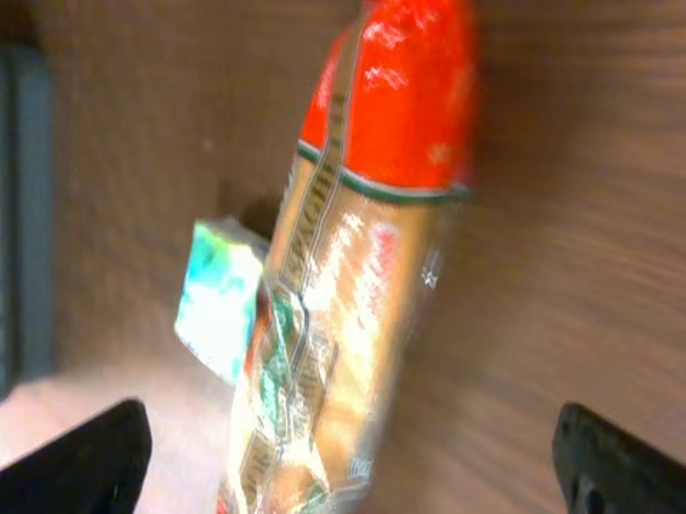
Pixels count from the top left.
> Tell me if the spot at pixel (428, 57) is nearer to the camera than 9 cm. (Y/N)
N
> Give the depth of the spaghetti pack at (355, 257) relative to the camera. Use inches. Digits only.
6.3
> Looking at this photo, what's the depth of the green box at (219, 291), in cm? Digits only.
24.5
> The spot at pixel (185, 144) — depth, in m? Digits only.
0.307
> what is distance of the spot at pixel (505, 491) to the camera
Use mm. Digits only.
191
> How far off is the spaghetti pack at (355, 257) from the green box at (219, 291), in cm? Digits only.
11.1
